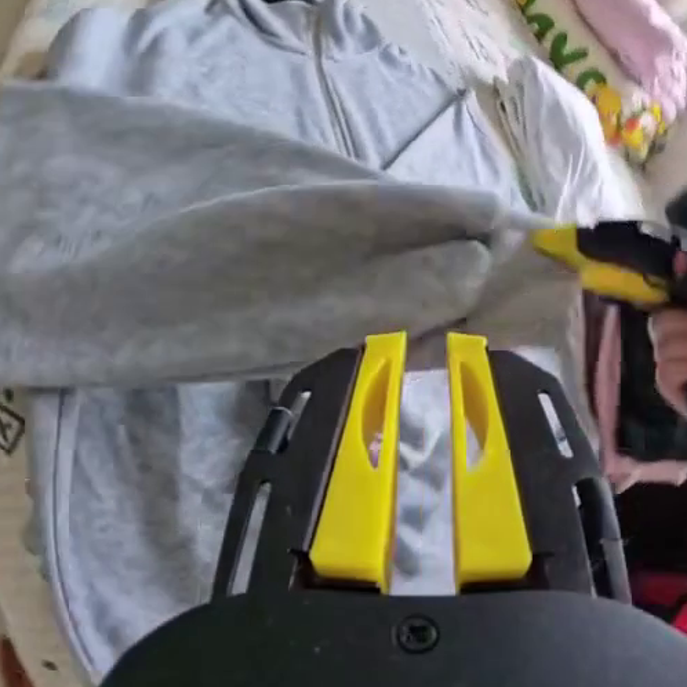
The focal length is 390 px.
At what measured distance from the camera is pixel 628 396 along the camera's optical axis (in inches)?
16.24

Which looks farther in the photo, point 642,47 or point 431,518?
point 642,47

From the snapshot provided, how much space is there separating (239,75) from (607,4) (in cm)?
116.0

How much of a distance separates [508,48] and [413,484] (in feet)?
3.00

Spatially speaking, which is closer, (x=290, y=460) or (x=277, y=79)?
(x=290, y=460)

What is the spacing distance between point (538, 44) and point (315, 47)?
3.060 ft

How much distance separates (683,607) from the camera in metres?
0.56

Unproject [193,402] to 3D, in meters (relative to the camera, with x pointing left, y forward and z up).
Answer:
(0.087, 0.217, -0.033)

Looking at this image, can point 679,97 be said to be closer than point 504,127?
No

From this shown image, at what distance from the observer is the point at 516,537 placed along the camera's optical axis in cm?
6.0

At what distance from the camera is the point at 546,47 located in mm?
822

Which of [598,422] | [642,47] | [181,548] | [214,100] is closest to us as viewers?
[181,548]

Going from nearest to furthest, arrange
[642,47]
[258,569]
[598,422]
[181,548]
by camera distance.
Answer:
[258,569]
[181,548]
[598,422]
[642,47]

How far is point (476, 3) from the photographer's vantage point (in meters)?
0.66

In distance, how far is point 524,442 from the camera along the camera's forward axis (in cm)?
7.7

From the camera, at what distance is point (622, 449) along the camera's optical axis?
405 millimetres

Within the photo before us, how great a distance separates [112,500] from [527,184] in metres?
0.61

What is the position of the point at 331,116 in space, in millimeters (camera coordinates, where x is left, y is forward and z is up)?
(19, 334, 215)

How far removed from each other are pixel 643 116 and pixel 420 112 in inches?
37.01

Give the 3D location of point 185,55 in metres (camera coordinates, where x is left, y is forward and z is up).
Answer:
(0.151, 0.271, 0.243)

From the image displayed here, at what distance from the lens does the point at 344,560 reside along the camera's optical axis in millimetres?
63

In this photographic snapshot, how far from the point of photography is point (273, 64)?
316mm

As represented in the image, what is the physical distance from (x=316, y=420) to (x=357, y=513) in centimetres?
2.7
